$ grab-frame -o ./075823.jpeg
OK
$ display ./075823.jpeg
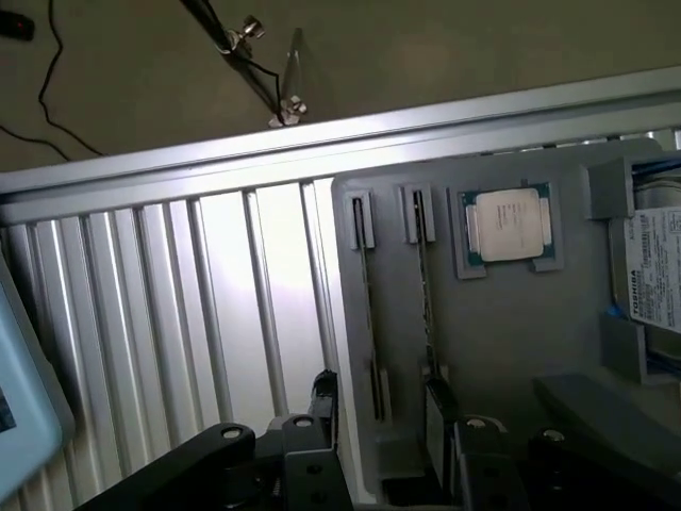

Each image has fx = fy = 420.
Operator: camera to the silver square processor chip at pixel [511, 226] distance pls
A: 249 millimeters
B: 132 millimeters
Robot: A
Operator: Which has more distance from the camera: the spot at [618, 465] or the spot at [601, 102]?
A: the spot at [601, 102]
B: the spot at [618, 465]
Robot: A
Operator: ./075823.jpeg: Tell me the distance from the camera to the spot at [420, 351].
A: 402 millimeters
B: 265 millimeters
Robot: B
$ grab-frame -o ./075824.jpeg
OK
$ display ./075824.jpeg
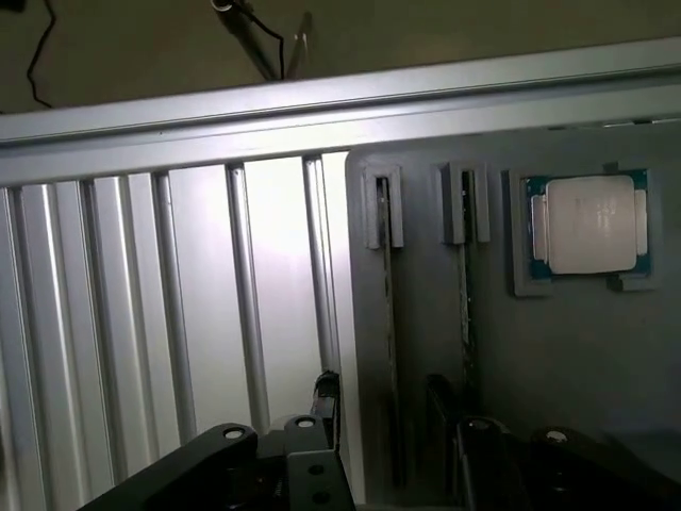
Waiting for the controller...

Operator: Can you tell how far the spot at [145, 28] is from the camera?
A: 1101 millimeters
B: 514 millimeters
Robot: A
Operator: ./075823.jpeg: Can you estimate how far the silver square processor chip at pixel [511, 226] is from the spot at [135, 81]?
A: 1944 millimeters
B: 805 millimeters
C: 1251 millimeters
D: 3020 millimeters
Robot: C
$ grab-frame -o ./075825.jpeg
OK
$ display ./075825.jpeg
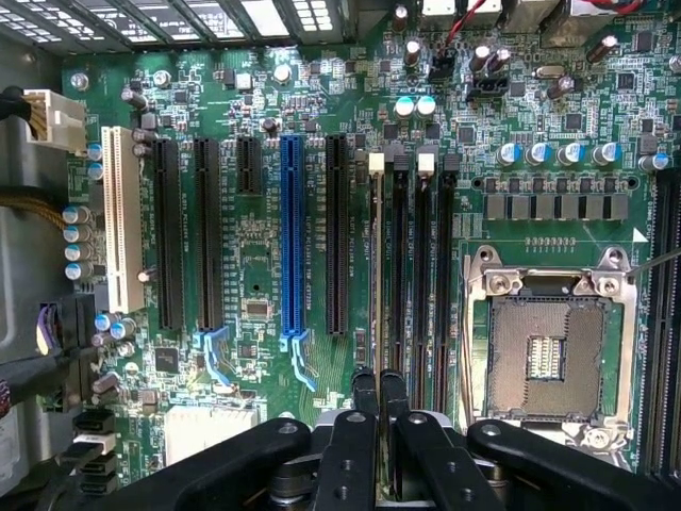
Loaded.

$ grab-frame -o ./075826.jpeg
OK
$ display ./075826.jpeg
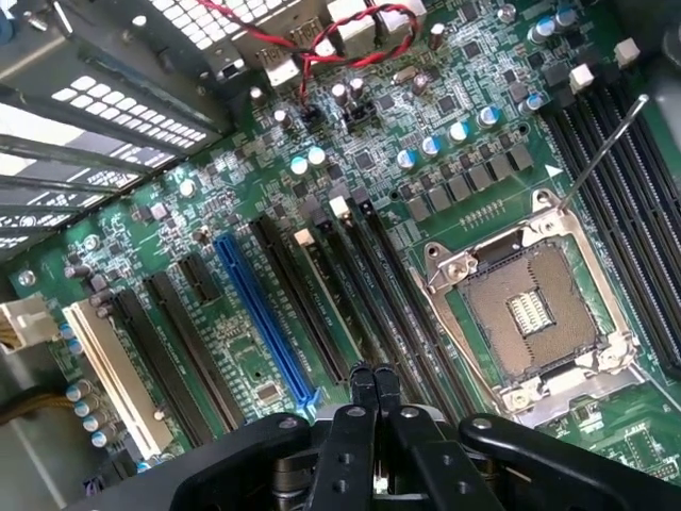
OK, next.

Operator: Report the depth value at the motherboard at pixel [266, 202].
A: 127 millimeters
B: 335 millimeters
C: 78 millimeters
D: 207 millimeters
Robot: D
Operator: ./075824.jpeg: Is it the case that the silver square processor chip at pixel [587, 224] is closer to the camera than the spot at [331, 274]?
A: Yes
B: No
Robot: A
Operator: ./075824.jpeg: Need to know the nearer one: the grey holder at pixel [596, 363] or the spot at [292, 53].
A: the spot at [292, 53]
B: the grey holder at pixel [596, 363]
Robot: B
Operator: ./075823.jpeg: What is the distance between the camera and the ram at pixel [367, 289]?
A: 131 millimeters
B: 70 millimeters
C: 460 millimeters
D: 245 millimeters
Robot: D
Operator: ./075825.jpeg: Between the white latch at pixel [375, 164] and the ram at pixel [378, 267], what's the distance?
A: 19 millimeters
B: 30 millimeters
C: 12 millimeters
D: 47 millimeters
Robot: D
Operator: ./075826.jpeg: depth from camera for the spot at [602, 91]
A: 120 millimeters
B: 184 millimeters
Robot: B
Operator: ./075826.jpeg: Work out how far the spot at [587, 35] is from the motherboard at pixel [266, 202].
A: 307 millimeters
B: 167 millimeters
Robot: B
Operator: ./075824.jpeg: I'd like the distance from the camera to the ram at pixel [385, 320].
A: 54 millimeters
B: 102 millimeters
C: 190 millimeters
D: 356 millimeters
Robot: C
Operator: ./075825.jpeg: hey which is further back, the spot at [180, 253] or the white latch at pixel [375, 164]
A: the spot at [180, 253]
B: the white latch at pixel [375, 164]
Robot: A
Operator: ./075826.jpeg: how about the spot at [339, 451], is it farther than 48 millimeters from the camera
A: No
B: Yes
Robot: B
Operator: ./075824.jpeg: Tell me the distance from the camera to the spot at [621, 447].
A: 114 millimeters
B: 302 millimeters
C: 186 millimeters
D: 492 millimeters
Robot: C
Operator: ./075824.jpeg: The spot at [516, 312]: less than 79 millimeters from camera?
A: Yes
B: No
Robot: B
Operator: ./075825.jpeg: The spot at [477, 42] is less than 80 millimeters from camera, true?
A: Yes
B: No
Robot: B
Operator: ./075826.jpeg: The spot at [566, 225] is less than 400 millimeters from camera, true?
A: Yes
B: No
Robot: A
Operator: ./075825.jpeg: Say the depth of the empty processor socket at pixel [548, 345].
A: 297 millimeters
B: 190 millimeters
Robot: B
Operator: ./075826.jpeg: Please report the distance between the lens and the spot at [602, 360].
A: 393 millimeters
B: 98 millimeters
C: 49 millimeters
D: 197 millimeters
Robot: D
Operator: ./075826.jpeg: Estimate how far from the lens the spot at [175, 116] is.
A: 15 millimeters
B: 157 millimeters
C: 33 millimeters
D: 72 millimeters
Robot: B
